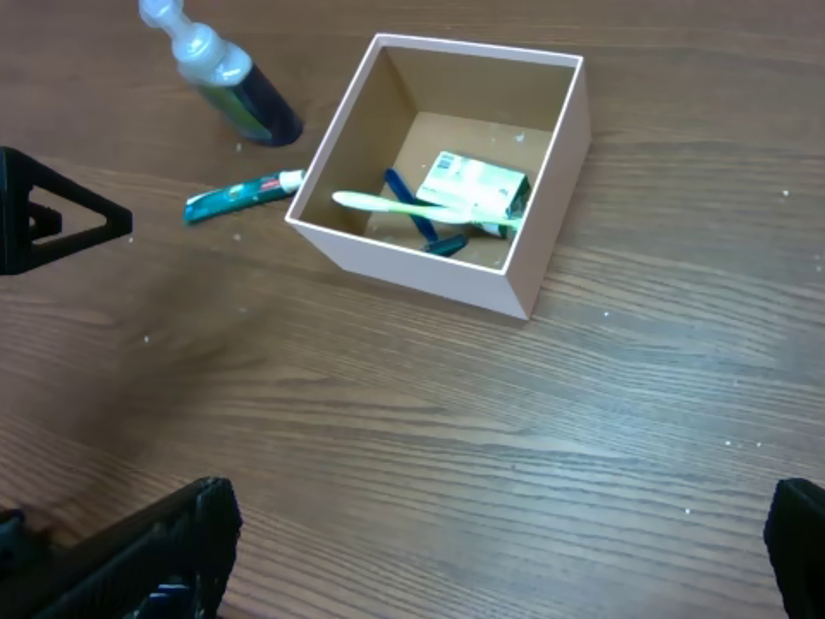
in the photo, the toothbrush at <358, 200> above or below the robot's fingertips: above
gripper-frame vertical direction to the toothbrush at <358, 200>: down
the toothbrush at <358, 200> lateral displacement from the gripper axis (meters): left 0.118
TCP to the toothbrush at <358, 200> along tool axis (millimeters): 395
